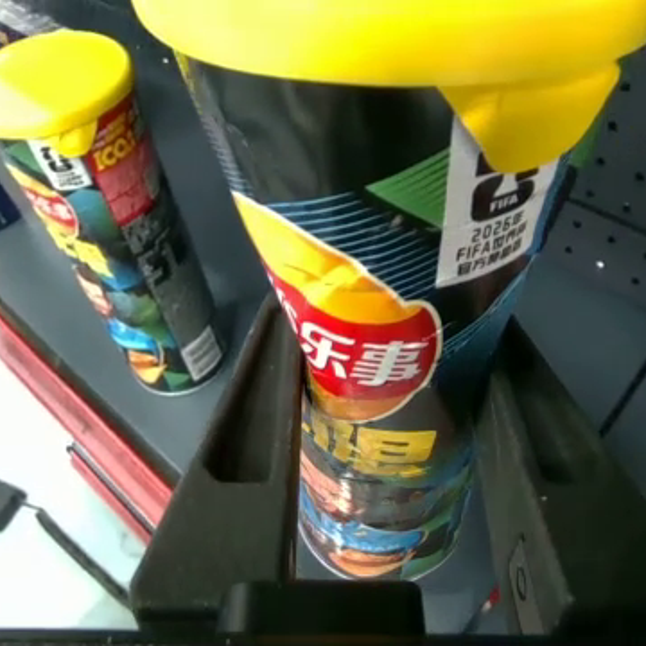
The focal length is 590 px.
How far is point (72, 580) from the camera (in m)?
1.265
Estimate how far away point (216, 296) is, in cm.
45.9
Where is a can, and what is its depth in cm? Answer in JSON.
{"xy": [45, 92], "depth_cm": 23.9}
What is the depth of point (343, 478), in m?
0.121
